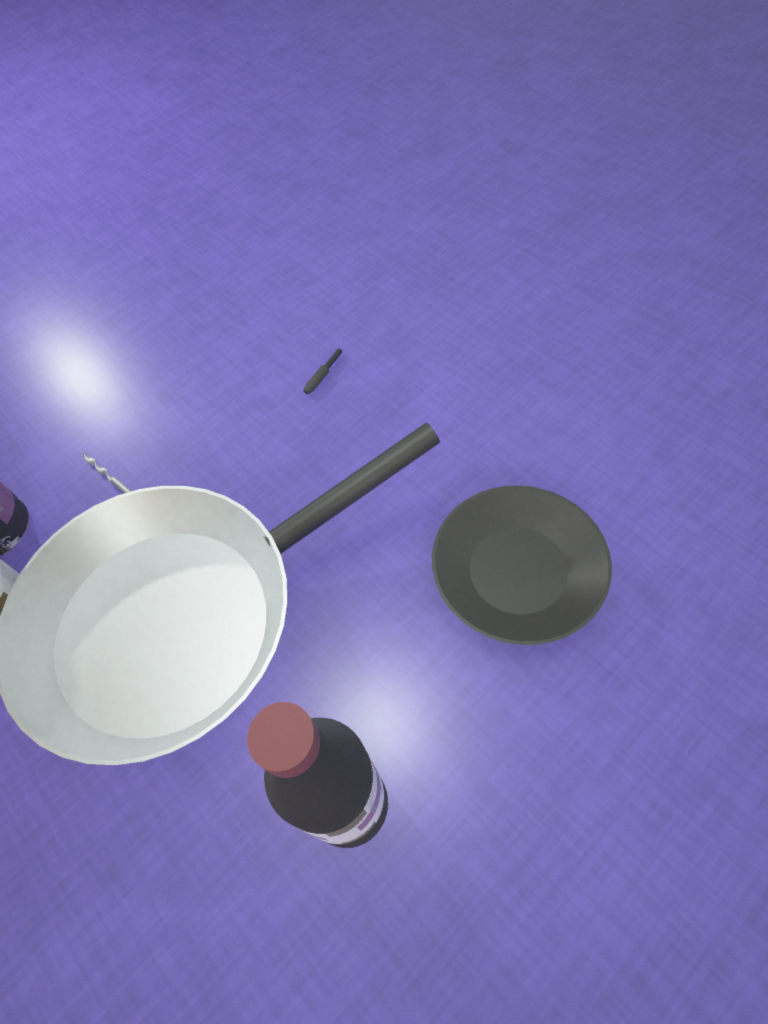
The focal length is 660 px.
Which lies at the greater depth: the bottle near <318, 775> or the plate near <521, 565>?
The plate
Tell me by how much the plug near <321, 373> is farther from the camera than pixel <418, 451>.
13.0 centimeters
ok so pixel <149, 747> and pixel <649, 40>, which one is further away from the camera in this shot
Pixel <649, 40>
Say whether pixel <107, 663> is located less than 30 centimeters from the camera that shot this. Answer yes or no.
No
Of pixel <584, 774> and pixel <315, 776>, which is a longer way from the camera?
Pixel <584, 774>
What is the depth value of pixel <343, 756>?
34.8 centimeters
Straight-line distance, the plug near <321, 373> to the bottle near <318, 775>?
46.9 centimeters
